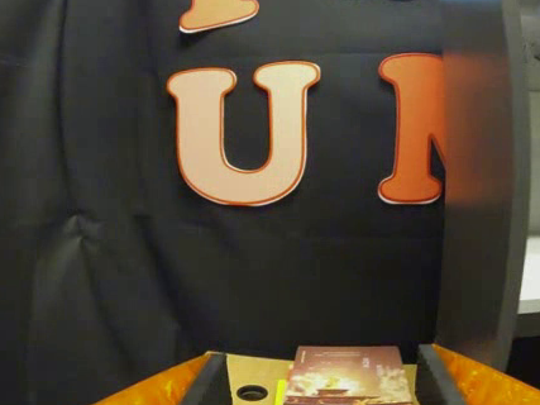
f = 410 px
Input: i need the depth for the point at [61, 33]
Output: 792mm
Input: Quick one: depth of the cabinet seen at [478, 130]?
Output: 382mm
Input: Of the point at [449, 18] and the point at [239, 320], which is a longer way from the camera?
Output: the point at [239, 320]
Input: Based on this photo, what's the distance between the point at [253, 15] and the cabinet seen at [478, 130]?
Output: 550mm
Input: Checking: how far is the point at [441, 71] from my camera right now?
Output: 623mm
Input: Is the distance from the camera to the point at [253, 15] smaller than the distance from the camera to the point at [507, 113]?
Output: no
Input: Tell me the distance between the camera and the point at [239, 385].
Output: 692mm
